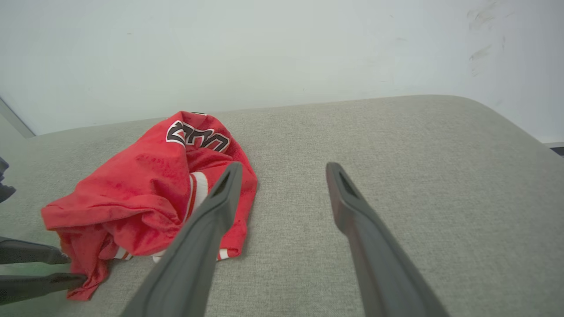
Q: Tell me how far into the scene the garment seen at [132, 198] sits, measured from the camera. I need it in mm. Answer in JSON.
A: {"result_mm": 161}
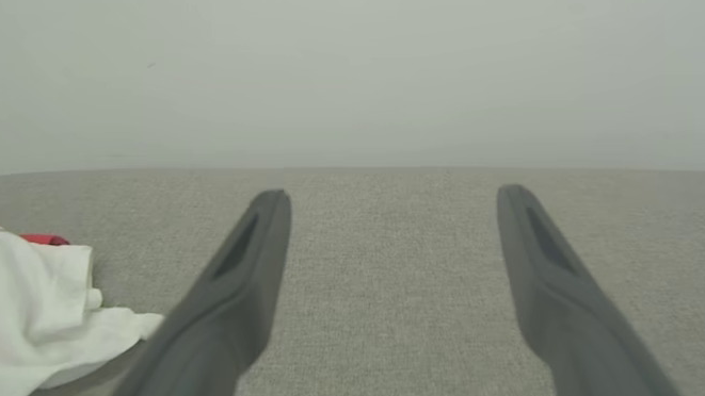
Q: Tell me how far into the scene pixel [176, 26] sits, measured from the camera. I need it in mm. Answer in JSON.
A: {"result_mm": 561}
